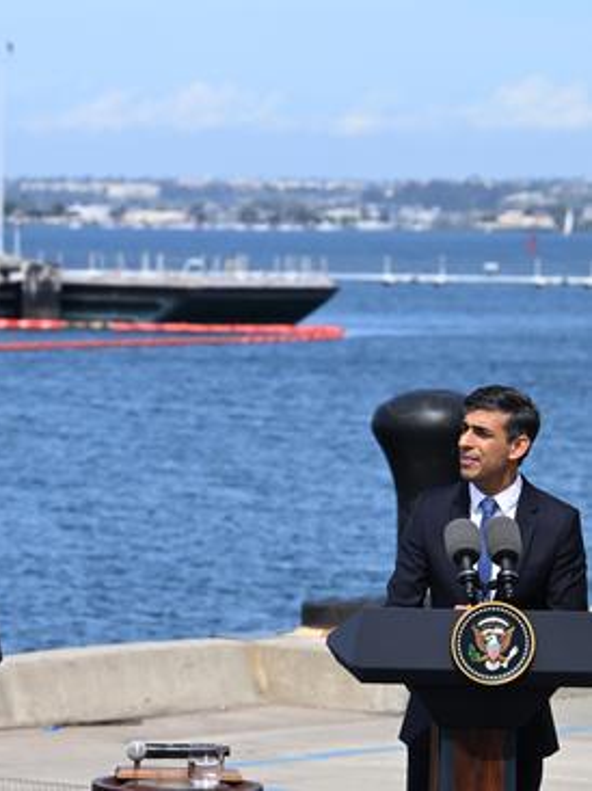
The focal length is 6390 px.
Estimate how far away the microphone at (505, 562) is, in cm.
1626.6
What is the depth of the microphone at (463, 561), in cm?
1646.9
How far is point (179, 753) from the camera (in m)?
18.00
